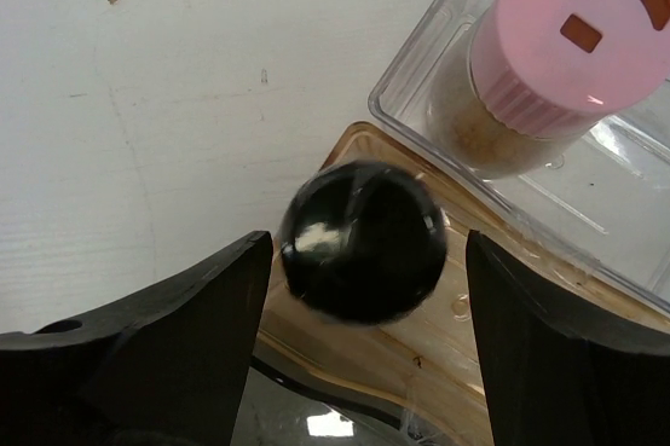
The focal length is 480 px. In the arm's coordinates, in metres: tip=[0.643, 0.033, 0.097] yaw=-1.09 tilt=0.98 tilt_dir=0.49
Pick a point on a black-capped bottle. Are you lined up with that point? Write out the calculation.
Black-capped bottle: at (361, 242)
Spot straight below the gripper: (367, 243)
Gap right in the image: about 0.000 m
Gap up in the image: about 0.001 m
Image right, in the arm's axes = (cos(yaw), sin(yaw)) = (cos(-1.09), sin(-1.09)) = (0.462, -0.887)
Image up, in the arm's axes = (-sin(yaw), cos(yaw)) = (0.887, 0.462)
Move = gap right * image right + gap up * image up = 0.000 * (0.462, -0.887) + 0.001 * (0.887, 0.462) = (0.001, 0.000) m
Target = tip + move = (0.643, 0.033) + (0.001, 0.000) = (0.644, 0.033) m
Length of the move = sqrt(0.001^2 + 0.000^2) = 0.001 m
Lined up (within 0.02 m)? 0.001 < 0.02, so yes
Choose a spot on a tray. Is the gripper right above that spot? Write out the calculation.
Tray: at (641, 184)
Spot straight below the gripper: (367, 243)
Gap right in the image: about 0.127 m
Gap up in the image: about 0.027 m
Image right, in the arm's axes = (cos(yaw), sin(yaw)) = (cos(-1.09), sin(-1.09)) = (0.462, -0.887)
Image up, in the arm's axes = (-sin(yaw), cos(yaw)) = (0.887, 0.462)
Move = gap right * image right + gap up * image up = 0.127 * (0.462, -0.887) + 0.027 * (0.887, 0.462) = (0.083, -0.100) m
Target = tip + move = (0.643, 0.033) + (0.083, -0.100) = (0.726, -0.067) m
Length of the move = sqrt(0.083^2 + (-0.100)^2) = 0.130 m
Lined up (within 0.02 m)? 0.130 >= 0.02, so no
